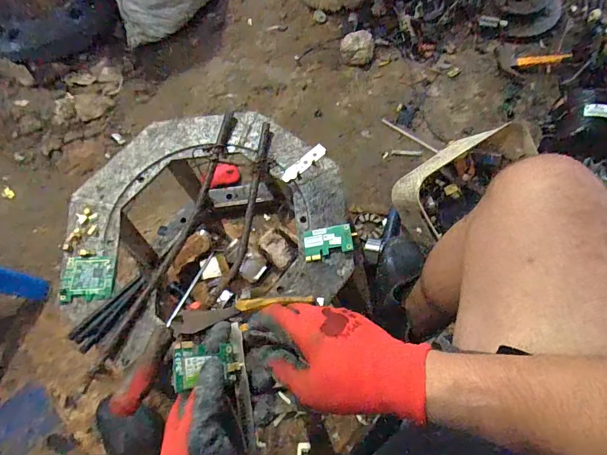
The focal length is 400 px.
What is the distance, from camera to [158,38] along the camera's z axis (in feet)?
4.015

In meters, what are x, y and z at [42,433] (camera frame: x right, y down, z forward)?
(-0.508, 0.402, 0.800)

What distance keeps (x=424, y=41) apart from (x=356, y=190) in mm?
477

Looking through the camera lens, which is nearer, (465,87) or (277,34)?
(465,87)

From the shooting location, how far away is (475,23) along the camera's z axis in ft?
3.667

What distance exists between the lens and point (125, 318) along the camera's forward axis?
1.689 ft

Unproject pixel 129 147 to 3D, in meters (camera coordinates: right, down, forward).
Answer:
(-0.266, -0.123, 0.624)

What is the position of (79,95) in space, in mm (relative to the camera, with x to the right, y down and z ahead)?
(-645, -383, 1182)

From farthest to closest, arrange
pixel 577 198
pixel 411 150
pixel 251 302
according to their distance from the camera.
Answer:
pixel 411 150 > pixel 251 302 > pixel 577 198

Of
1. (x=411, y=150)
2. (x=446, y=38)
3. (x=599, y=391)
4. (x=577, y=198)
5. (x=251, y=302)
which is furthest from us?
(x=446, y=38)

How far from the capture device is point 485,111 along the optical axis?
102.0cm

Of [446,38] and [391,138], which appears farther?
[446,38]

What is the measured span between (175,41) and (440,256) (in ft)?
3.559

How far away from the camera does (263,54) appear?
116.8 cm

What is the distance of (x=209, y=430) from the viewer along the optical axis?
329 mm

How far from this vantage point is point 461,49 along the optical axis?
110.1 centimetres

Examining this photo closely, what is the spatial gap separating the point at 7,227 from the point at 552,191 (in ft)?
4.010

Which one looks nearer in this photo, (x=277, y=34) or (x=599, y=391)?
(x=599, y=391)

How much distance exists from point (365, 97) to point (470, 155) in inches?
13.87

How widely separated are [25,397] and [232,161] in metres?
0.665

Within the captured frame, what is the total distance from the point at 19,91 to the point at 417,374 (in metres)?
1.388

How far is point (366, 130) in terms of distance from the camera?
39.79 inches

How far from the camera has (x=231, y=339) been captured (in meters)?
0.414
